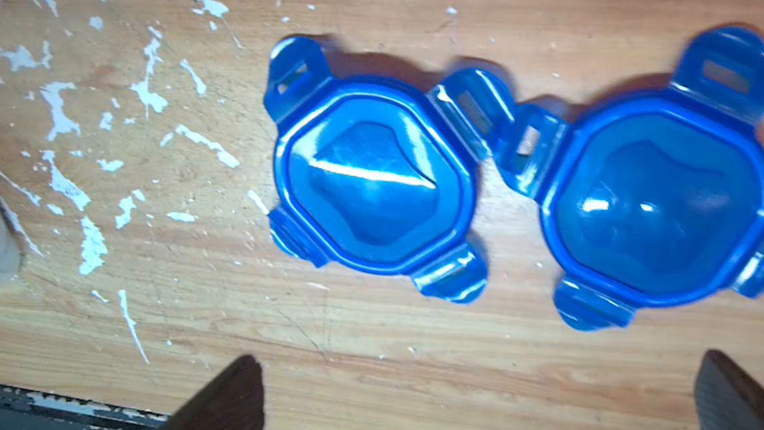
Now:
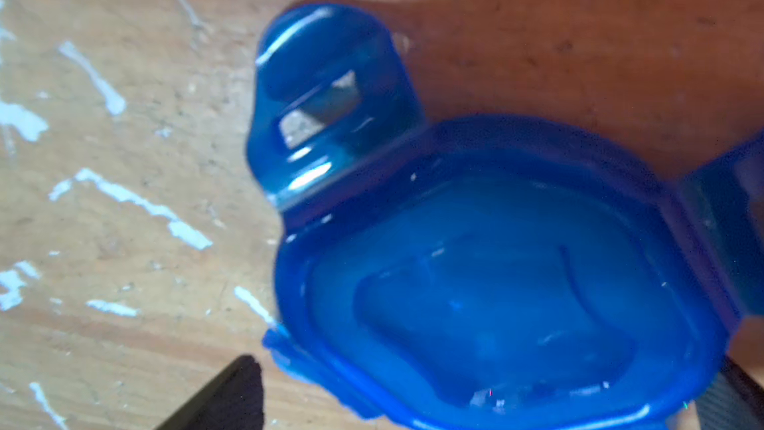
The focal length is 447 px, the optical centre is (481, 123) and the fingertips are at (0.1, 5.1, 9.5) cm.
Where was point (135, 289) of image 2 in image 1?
[195, 200]
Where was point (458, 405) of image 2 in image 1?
[365, 242]
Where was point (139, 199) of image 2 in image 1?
[205, 140]
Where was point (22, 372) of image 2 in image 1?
[117, 281]
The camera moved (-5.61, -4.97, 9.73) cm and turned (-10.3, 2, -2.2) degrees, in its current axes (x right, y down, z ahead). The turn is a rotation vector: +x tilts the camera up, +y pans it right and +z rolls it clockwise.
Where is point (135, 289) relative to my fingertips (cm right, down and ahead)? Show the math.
Same point in image 1: (195, 200)
Lens distortion: small
Corrected for the turn = (195, 200) rotated by (10.3, -2, 2.2) degrees = (175, 108)
Parallax in y = 108 - 289 = -181 px
Pixels from centre = 108 - 123 = -15 px
Depth = (focal length * move down - pixels from centre * move ahead) / parallax = (447 * (-4.97) - (-15) * 9.73) / (-181) = (-2221.59 - (-145.95)) / (-181) = -2075.64 / (-181) = 11.5 cm
Right of the camera ~ -9.0 cm
Down from the camera ~ 4.0 cm
Offset = (right, down, depth) - fingertips = (-9.0, 4.0, 11.5) - (0.1, 5.1, 9.5) = (-9.1, -1.1, 2.0) cm
Between the fingers? no
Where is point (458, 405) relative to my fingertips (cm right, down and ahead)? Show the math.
Same point in image 1: (365, 242)
Lens distortion: small
Corrected for the turn = (365, 242) rotated by (10.3, -2, 2.2) degrees = (349, 155)
Parallax in y = 155 - 405 = -250 px
Pixels from centre = 155 - 123 = 32 px
Depth = (focal length * move down - pixels from centre * move ahead) / parallax = (447 * (-4.97) - 32 * 9.73) / (-250) = (-2221.59 - 311.36) / (-250) = -2532.95 / (-250) = 10.1 cm
Right of the camera ~ -0.5 cm
Down from the camera ~ 6.0 cm
Offset = (right, down, depth) - fingertips = (-0.5, 6.0, 10.1) - (0.1, 5.1, 9.5) = (-0.6, 0.9, 0.6) cm
Between the fingers? maybe
